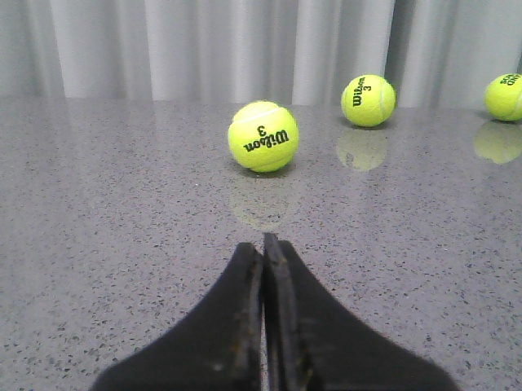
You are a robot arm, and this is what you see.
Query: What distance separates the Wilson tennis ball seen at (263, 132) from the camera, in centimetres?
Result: The camera is 35.7 cm from the Wilson tennis ball seen at (263, 132).
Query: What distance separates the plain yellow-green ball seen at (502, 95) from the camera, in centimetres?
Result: The camera is 54.8 cm from the plain yellow-green ball seen at (502, 95).
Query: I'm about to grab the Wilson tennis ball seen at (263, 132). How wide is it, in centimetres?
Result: 6.5 cm wide.
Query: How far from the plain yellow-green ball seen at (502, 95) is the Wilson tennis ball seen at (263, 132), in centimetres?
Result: About 38.4 cm apart.
